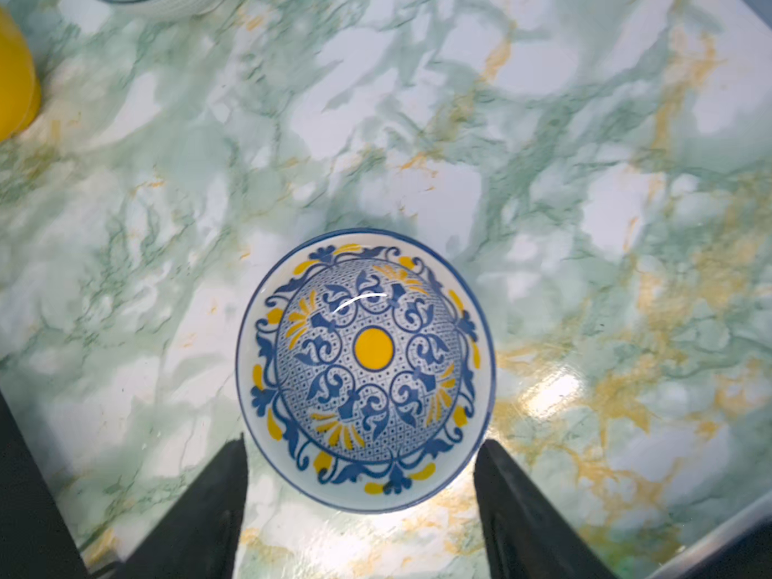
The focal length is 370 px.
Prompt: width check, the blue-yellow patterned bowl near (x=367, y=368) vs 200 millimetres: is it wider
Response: No

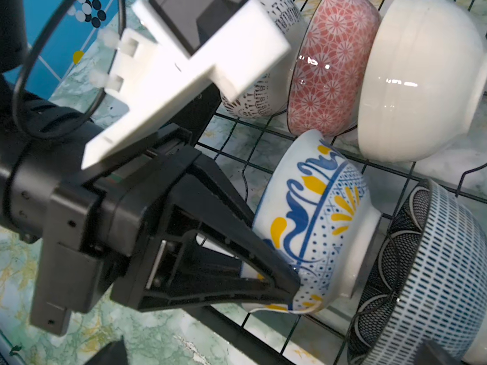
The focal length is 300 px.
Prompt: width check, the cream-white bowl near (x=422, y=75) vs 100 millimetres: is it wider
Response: No

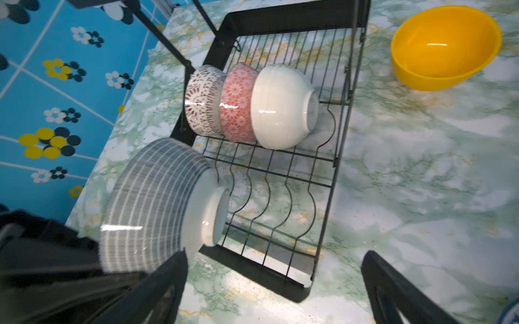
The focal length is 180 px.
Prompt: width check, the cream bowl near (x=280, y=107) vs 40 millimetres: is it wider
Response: Yes

